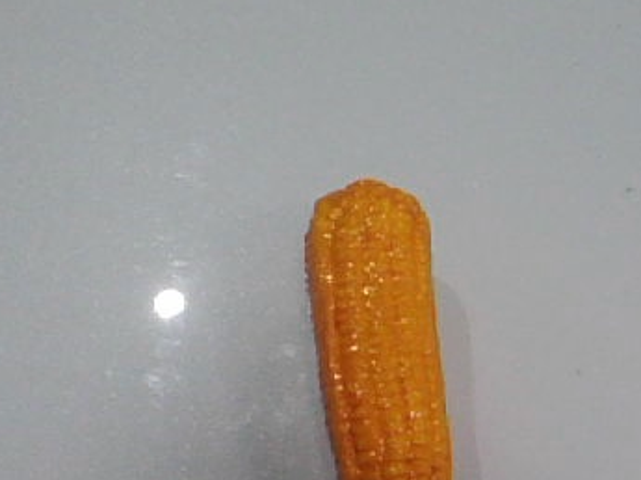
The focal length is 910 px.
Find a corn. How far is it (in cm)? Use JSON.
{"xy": [368, 252], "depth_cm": 30.8}
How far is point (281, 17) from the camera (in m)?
0.41
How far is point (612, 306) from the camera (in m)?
0.35
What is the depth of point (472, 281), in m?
0.35
